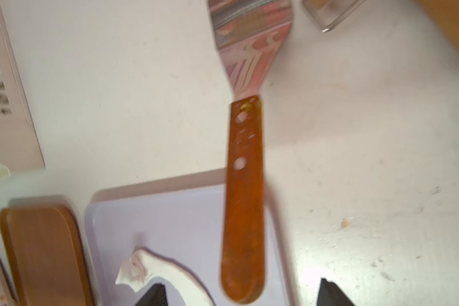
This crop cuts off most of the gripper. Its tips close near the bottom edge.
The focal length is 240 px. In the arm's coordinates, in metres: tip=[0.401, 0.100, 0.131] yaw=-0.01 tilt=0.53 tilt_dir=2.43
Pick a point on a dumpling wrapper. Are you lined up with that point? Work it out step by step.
Dumpling wrapper: at (143, 267)
Where the gripper would land: (307, 204)
Offset right in the picture: about -0.197 m
Offset up in the picture: about -0.103 m
Picture right, in the arm's axes = (cos(yaw), sin(yaw)) = (cos(-0.01), sin(-0.01)) = (1.000, -0.010)
Picture up, in the arm's axes = (-sin(yaw), cos(yaw)) = (0.010, 1.000)
Move = offset right * picture right + offset up * picture up = -0.197 * (1.000, -0.010) + (-0.103) * (0.010, 1.000) = (-0.198, -0.101) m
New position = tip + move = (0.401, 0.100) + (-0.198, -0.101) = (0.203, -0.001) m
Length of the move = sqrt((-0.198)^2 + (-0.101)^2) = 0.222 m
Lined up (within 0.02 m)? 0.222 >= 0.02, so no
